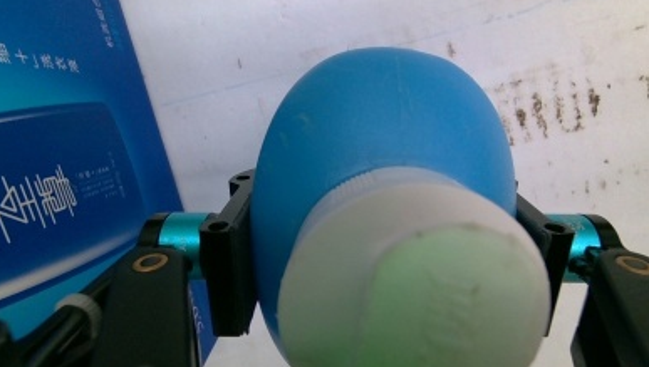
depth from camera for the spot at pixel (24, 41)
About 13.6 centimeters.
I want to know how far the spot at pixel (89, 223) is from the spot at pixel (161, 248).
About 9.3 centimeters.
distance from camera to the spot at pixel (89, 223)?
About 15.0 centimeters.
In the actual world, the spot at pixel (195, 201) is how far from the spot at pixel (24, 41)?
About 12.3 centimeters.
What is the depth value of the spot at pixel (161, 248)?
About 8.0 centimeters.
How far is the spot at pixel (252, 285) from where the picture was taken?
About 9.4 centimeters.
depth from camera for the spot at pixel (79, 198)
About 14.8 centimeters.
